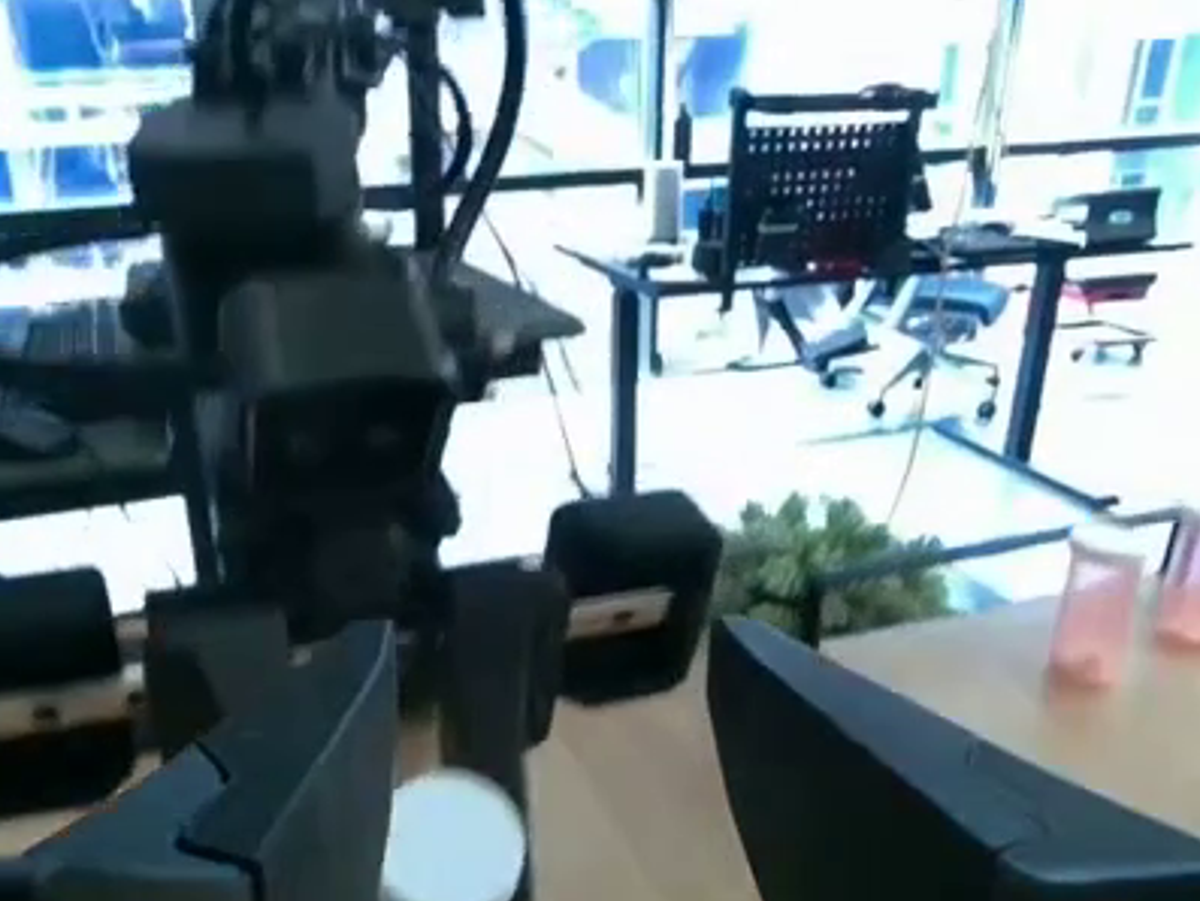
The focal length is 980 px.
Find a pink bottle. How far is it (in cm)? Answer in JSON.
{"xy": [1104, 551], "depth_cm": 35.7}
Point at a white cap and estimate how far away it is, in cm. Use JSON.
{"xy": [451, 860], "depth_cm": 16.6}
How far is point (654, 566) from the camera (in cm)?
24.9
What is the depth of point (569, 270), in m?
3.018
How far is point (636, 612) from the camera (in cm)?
25.7
